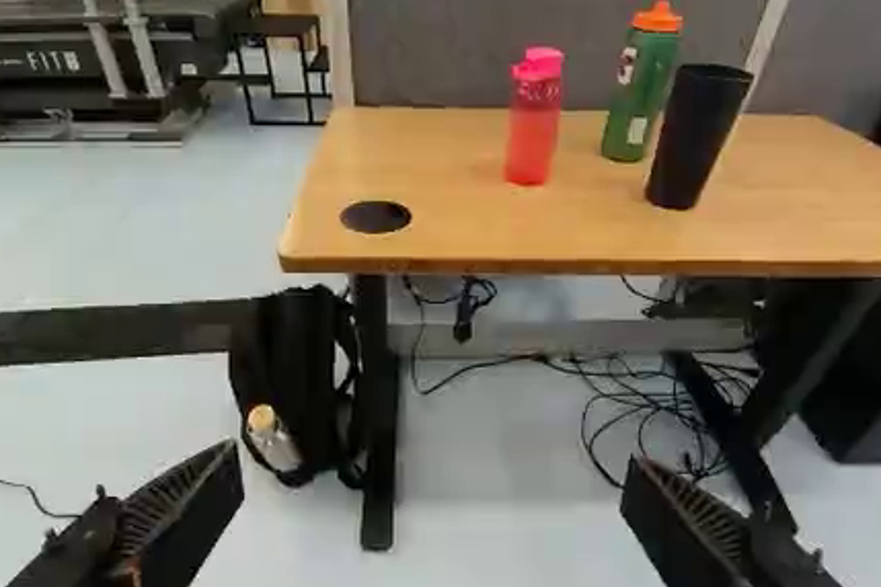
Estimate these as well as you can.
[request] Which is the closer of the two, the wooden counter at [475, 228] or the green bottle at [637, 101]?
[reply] The wooden counter is in front.
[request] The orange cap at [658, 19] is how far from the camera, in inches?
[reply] Around 27.1 in.
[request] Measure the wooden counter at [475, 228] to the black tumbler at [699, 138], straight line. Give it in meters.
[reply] That's roughly 0.303 m.
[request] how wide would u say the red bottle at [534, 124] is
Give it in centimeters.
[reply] 6.9 cm wide.
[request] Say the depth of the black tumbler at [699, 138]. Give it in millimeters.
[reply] That's 610 mm.
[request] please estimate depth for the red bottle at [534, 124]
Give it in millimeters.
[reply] 676 mm, roughly.
